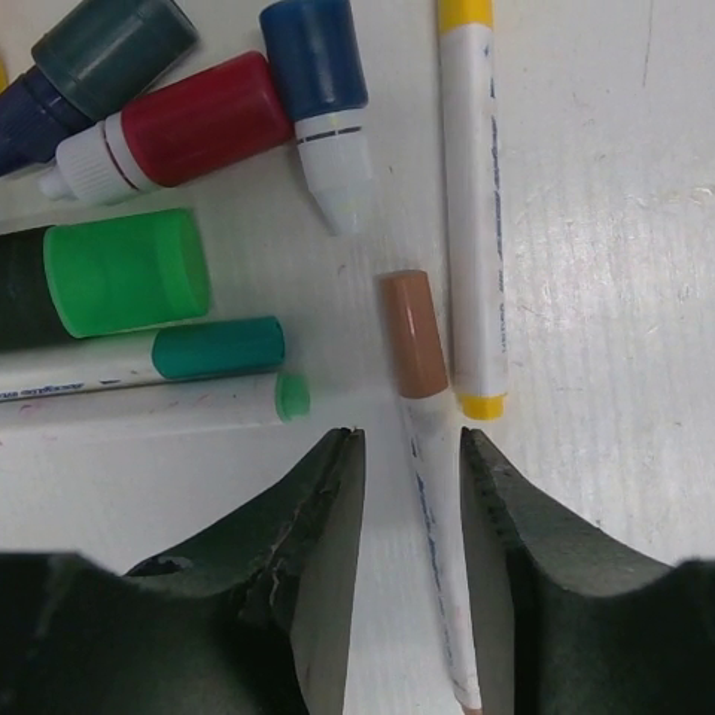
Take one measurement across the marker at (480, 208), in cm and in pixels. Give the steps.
Actual span ~ 1.3 cm
Endpoints: (448, 210), (500, 208)
Apparent span = sqrt((500 - 448)**2 + (210 - 208)**2) = 52 px
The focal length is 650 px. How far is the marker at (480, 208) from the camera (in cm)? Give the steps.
Depth = focal length * actual span / apparent span = 650 * 1.3 / 52 = 16.2 cm
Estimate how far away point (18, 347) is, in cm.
15.6
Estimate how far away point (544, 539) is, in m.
0.082
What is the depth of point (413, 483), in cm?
17.1
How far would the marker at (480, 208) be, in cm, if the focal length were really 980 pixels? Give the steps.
Depth = focal length * actual span / apparent span = 980 * 1.3 / 52 = 24.5 cm
